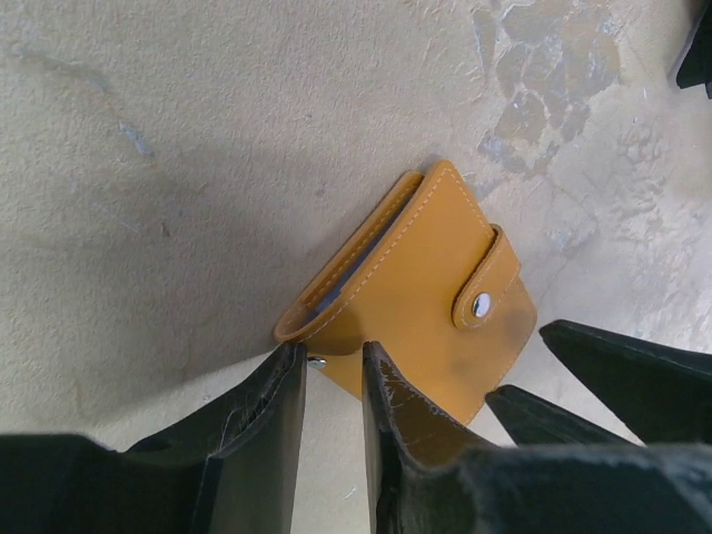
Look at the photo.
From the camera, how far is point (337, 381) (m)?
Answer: That's 0.163 meters.
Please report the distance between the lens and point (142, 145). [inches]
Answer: That's 4.4 inches.
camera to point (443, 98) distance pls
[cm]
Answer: Looks like 15.9 centimeters.
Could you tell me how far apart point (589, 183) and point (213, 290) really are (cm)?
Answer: About 18.6 centimeters apart.
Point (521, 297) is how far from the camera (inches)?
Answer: It's about 8.2 inches away.
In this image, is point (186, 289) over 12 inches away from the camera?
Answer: No
